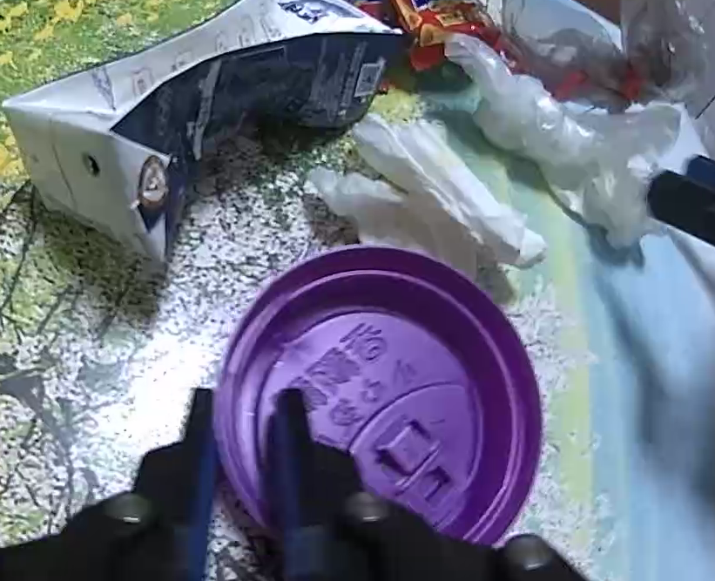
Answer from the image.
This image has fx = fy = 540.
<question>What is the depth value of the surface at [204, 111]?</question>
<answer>12.9 cm</answer>
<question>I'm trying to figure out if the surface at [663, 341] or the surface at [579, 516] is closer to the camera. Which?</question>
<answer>The surface at [579, 516]</answer>
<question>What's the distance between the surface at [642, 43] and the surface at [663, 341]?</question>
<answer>12.5 cm</answer>
